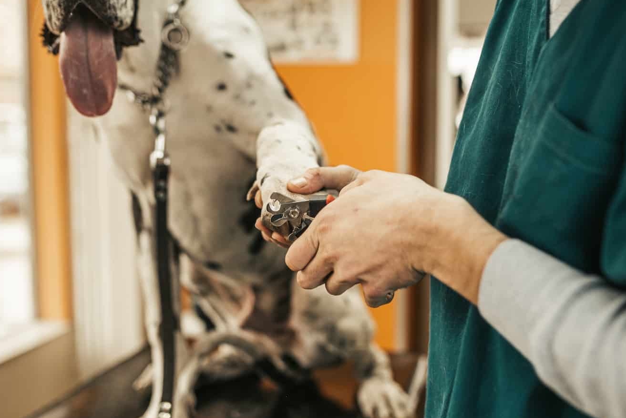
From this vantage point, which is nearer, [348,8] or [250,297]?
[250,297]

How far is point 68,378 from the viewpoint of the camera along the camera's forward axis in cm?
199

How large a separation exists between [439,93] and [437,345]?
1838mm

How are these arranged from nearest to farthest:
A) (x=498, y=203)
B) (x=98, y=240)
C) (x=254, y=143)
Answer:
(x=498, y=203) → (x=254, y=143) → (x=98, y=240)

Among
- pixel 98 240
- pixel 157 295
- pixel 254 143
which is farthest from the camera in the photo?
pixel 98 240

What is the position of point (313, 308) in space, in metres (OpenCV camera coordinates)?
(0.00, 0.21, 1.24)

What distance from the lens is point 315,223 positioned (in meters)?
0.56

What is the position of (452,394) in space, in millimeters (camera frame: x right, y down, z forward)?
(128, 171, 552)

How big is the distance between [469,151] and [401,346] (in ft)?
6.38

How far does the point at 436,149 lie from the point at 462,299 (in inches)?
73.3

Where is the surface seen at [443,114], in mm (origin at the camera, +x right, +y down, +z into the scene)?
(508, -369, 2330)

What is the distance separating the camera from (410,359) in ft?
5.41

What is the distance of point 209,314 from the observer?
1484mm

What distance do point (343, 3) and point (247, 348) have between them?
1.41 metres

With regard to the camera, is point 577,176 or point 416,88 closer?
point 577,176

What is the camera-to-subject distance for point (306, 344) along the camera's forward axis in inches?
50.6

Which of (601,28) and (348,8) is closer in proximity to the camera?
(601,28)

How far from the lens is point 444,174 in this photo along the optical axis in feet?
7.62

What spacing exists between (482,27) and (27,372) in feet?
6.29

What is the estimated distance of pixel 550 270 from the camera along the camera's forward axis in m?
0.41

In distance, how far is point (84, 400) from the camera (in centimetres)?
134

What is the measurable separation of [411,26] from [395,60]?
180 millimetres

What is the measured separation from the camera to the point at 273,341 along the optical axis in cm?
134
